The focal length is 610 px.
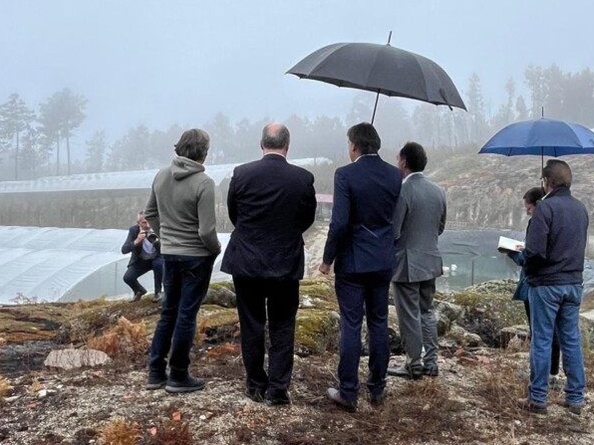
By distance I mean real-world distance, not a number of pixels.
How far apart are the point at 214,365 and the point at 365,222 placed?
2109 mm

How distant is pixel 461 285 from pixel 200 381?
55.4ft

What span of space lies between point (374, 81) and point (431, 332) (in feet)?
7.97

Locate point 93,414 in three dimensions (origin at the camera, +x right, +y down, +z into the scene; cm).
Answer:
(-133, 126, 434)

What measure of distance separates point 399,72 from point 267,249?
1668 mm

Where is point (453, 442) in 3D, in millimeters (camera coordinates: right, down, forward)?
(1033, 1436, 3983)

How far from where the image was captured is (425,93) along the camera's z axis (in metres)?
4.40

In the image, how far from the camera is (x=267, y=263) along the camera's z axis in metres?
4.27

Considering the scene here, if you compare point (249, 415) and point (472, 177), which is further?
point (472, 177)

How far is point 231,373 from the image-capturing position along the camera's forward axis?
530 centimetres

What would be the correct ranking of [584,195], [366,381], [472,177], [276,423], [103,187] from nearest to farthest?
[276,423]
[366,381]
[584,195]
[472,177]
[103,187]

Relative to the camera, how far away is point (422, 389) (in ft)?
16.4

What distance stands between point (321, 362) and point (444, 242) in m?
25.1

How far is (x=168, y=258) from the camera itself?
4.63 meters

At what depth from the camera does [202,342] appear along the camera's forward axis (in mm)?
6366

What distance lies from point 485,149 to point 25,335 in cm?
544

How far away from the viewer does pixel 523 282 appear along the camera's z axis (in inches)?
208

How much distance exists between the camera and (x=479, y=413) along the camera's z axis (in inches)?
181

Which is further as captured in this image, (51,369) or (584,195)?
(584,195)

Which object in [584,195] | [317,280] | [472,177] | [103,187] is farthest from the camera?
[103,187]

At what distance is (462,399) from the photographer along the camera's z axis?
4946 millimetres

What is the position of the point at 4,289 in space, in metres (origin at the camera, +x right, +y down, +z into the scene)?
(-8.45, 1.89, 19.16)

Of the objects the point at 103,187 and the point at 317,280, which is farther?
the point at 103,187
